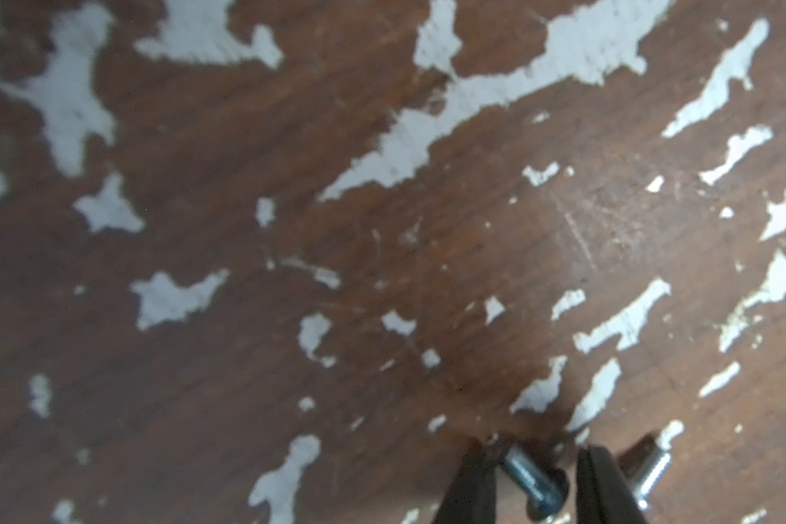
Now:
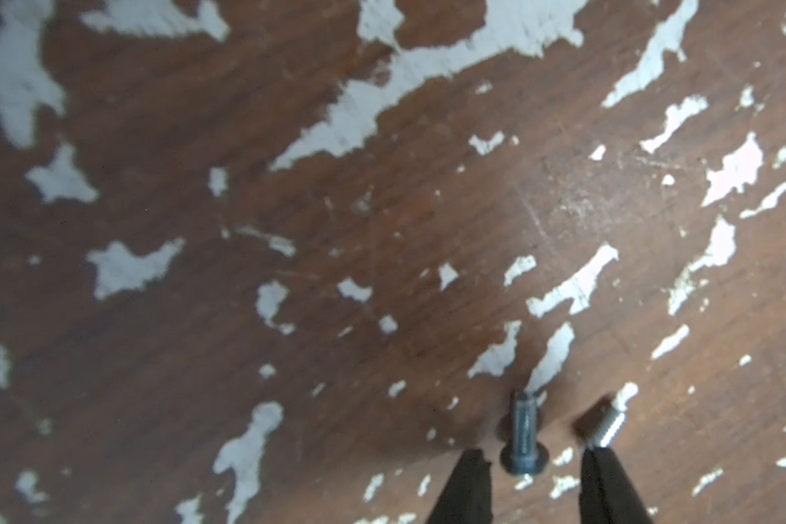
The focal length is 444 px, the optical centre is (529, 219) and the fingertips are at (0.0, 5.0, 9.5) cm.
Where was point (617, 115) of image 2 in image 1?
[676, 145]
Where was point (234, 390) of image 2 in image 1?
[272, 422]
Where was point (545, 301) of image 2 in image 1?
[593, 336]
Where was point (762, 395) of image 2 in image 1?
out of view
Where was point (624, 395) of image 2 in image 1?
[668, 433]
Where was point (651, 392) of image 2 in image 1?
[697, 430]
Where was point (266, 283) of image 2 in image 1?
[309, 315]
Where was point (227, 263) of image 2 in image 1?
[271, 294]
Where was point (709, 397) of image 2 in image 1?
[757, 436]
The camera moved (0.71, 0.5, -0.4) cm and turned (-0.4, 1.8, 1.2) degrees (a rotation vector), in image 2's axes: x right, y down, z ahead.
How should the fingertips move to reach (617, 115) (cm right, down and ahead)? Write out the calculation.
Same point in image 1: (676, 145)
Lens distortion: small
With the camera's turn undone = (676, 145) rotated by (0.4, -1.8, -1.2) degrees = (659, 140)
Shift in x = 659 - 617 = 42 px
Pixels from centre = 659 - 529 = 130 px
Depth = (focal length * move right - pixels from centre * move ahead) / shift = (444 * 0.71 - 130 * (-0.4)) / 42 = (315.24 - (-52)) / 42 = 367.24 / 42 = 8.7 cm
Right of the camera ≈ 1.7 cm
Down from the camera ≈ -1.9 cm
From the fingertips = (right, down, depth) - fingertips = (1.7, -1.9, 8.7) - (0.0, 5.0, 9.5) = (1.7, -6.9, -0.8) cm
Between the fingers? no
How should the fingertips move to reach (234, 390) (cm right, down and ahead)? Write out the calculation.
Same point in image 1: (272, 422)
Lens distortion: small
With the camera's turn undone = (272, 422) rotated by (0.4, -1.8, -1.2) degrees = (258, 428)
Shift in y = 428 - 390 = 38 px
Pixels from centre = 428 - 219 = 209 px
Depth = (focal length * move down - pixels from centre * move ahead) / shift = (444 * 0.5 - 209 * (-0.4)) / 38 = (222 - (-83.6)) / 38 = 305.6 / 38 = 8.0 cm
Right of the camera ≈ -5.4 cm
Down from the camera ≈ 2.9 cm
From the fingertips = (right, down, depth) - fingertips = (-5.4, 2.9, 8.0) - (0.0, 5.0, 9.5) = (-5.4, -2.1, -1.5) cm
Between the fingers? no
